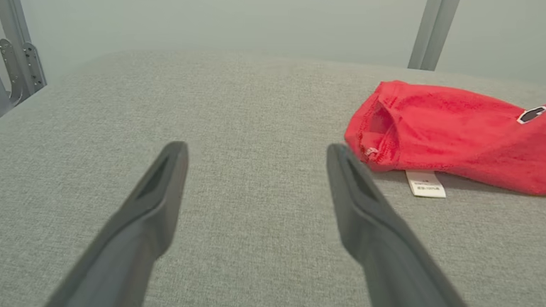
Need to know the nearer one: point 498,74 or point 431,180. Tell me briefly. Point 431,180, by the look of it.
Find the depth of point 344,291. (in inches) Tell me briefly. It's roughly 8.8 in from the lens.
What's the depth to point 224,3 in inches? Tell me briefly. Estimated at 30.3 in.
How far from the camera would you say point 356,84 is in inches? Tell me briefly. 17.4 in, roughly.
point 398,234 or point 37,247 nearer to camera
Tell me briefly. Point 398,234 is in front.
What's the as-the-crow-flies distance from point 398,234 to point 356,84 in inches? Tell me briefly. It comes to 15.3 in.
